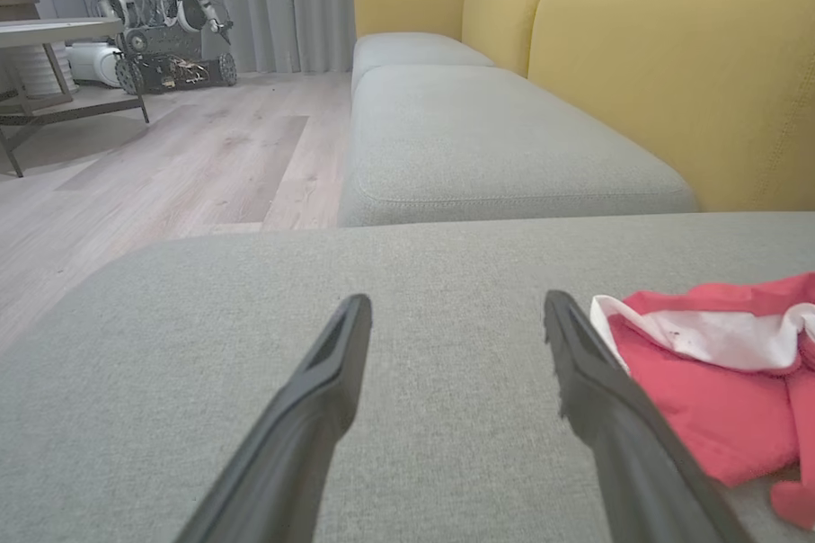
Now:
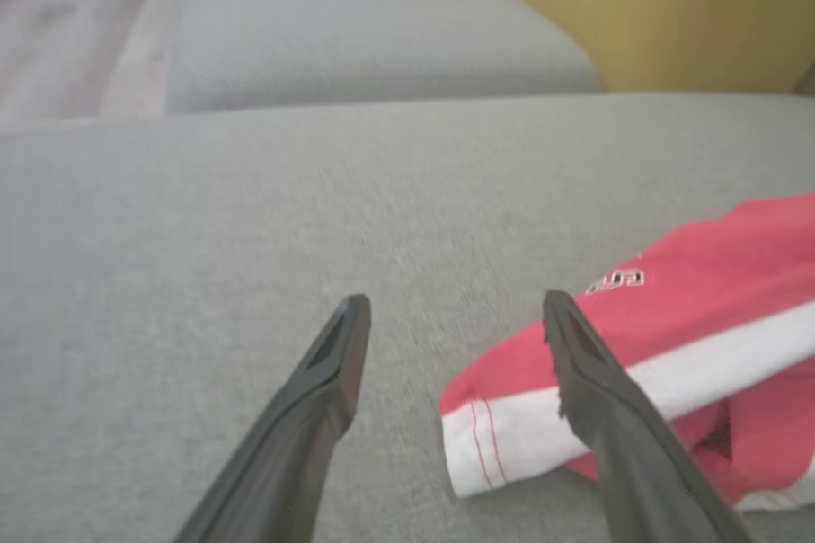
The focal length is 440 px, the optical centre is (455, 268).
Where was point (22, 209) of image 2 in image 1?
[287, 285]
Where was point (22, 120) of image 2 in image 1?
[209, 222]
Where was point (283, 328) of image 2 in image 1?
[469, 372]
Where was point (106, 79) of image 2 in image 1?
[272, 193]
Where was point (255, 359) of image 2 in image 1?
[453, 389]
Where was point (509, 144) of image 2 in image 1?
[620, 253]
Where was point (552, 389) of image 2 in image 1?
hidden
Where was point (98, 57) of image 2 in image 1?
[267, 176]
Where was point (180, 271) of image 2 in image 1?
[396, 330]
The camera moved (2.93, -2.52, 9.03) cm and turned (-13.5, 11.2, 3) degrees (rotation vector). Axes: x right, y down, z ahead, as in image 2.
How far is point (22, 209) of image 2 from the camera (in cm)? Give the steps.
In image 1: (287, 285)
Lens distortion: too large to triangulate
Depth by eye ≈ 22.5 cm
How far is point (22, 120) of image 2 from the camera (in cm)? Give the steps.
In image 1: (209, 222)
Lens distortion: too large to triangulate
Depth by eye ≈ 92.3 cm
